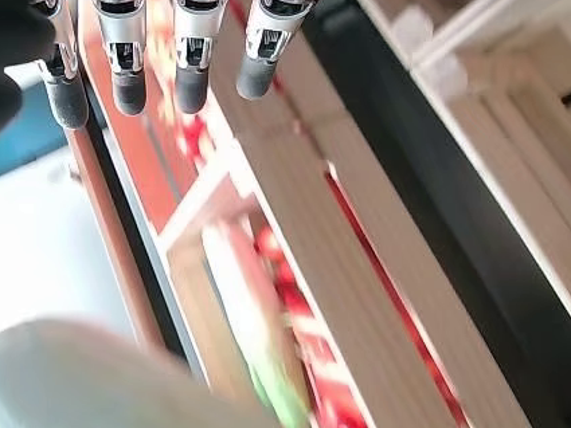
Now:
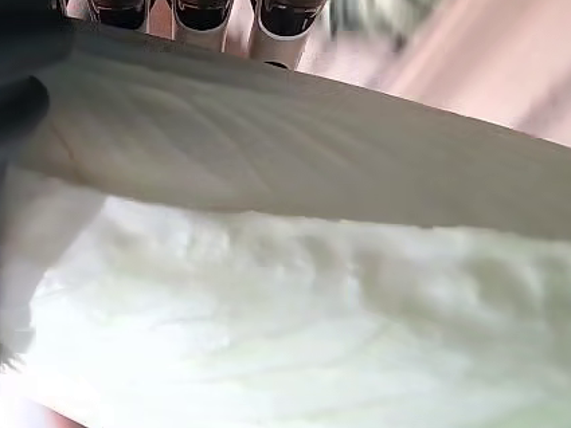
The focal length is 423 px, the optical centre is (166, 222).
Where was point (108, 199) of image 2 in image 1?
out of view
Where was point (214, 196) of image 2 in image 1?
out of view
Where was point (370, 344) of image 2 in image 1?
out of view
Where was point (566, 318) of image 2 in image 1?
out of view
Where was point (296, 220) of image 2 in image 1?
out of view
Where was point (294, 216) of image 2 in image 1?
out of view
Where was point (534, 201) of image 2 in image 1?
out of view
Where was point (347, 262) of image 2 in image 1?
out of view
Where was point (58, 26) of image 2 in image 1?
on the gripper
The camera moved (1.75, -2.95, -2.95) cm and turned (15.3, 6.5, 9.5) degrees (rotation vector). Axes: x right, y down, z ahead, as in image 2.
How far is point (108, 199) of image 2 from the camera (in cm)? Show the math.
Match in image 1: out of view, so can't triangulate
Estimated depth ≈ 7.5 cm
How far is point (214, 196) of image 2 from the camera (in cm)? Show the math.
Match in image 1: out of view, so can't triangulate
Estimated depth ≈ 7.6 cm
